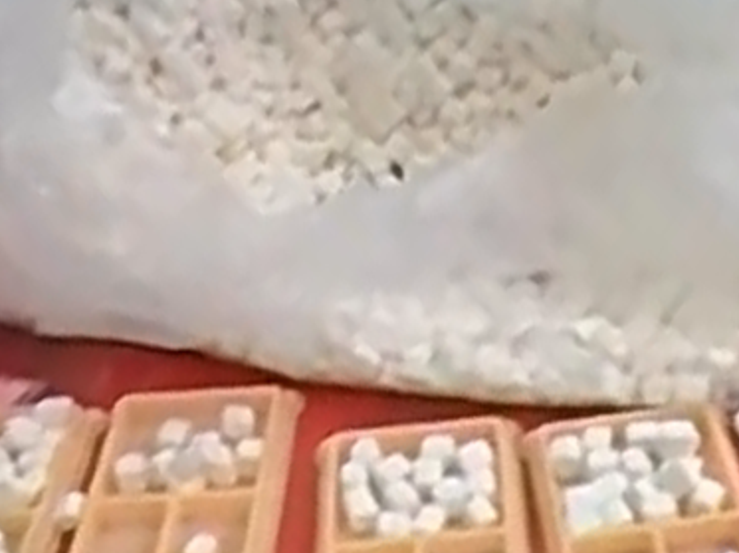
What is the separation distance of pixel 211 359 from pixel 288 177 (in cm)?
13.8

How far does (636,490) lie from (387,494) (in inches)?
3.74

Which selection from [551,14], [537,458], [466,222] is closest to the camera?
[537,458]

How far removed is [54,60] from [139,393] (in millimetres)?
165

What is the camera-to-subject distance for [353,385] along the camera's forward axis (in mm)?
588

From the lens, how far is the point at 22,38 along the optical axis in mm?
699

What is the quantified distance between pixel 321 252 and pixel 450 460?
0.098 m

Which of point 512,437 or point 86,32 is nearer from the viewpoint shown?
point 512,437

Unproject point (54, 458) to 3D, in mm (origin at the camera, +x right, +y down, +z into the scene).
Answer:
(-128, 74, 593)

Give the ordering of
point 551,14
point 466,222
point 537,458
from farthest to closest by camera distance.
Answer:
1. point 551,14
2. point 466,222
3. point 537,458

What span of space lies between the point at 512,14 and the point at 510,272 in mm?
158

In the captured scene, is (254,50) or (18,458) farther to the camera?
(254,50)

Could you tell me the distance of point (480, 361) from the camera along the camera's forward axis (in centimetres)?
57.7

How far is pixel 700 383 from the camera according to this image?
1.849 feet

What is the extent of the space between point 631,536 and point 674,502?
0.068 feet

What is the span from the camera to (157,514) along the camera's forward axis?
0.564 meters

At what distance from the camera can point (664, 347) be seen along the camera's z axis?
0.577 m

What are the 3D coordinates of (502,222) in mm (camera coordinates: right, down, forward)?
(58, -23, 618)

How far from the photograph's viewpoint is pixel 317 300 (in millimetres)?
573

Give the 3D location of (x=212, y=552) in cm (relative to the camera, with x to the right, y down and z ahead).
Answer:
(-5.7, 10.1, 53.6)

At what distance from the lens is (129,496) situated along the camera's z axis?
0.574m

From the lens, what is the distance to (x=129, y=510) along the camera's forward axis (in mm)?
569

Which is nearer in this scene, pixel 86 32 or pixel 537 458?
pixel 537 458
